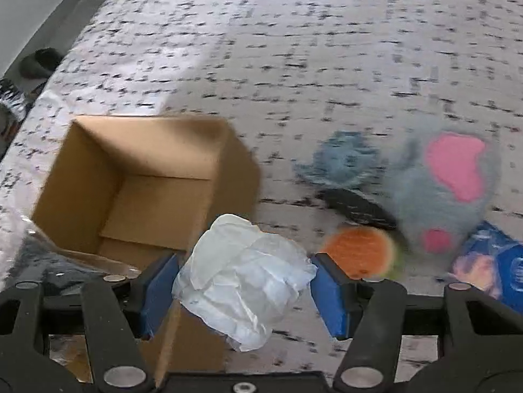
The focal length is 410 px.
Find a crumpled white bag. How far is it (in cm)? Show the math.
Location: (244, 283)
Opposite edges: (206, 325), (276, 234)
Size in the image = √((276 − 206)² + (325 − 234)²) = 115 px
Real size ≈ 3.7 cm
Distance from the camera = focal length × real size ÷ size in the image = 410 × 3.7 ÷ 115 = 13.2 cm
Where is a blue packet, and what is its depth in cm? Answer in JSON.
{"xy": [504, 272], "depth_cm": 23.7}
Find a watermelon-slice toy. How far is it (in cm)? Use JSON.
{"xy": [363, 250], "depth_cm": 26.8}
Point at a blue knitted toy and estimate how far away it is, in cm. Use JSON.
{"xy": [341, 161], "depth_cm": 32.0}
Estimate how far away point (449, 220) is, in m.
0.24
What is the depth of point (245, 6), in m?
0.52
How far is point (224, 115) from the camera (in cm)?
41.5
